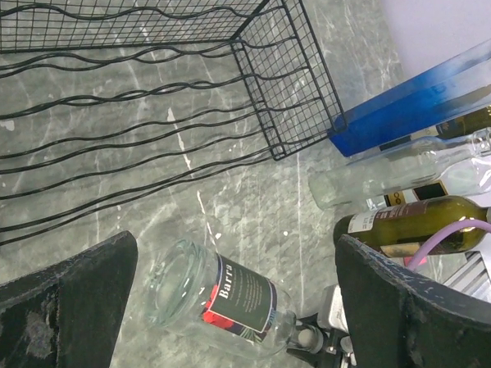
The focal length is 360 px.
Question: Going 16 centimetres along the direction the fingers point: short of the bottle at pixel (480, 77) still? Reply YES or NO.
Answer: YES.

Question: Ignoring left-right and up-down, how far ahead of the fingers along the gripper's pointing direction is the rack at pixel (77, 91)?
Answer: Around 26.0 centimetres.

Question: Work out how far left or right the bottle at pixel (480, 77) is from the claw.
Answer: Right by 28.2 centimetres.

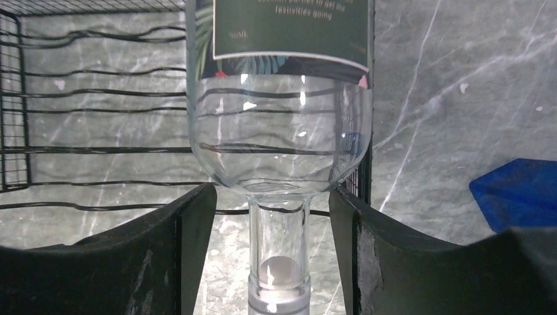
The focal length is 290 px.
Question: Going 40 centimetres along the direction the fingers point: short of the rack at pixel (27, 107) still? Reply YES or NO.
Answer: NO.

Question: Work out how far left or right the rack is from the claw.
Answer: Left by 29.2 centimetres.

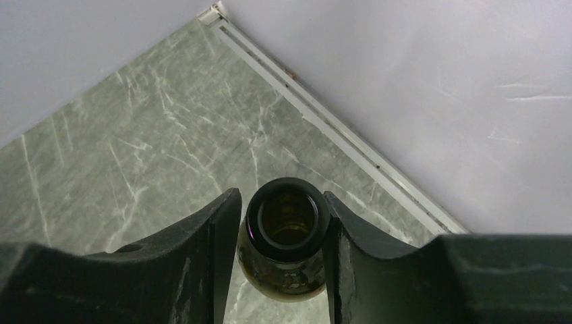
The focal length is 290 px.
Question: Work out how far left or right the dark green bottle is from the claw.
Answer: Right by 0.2 centimetres.

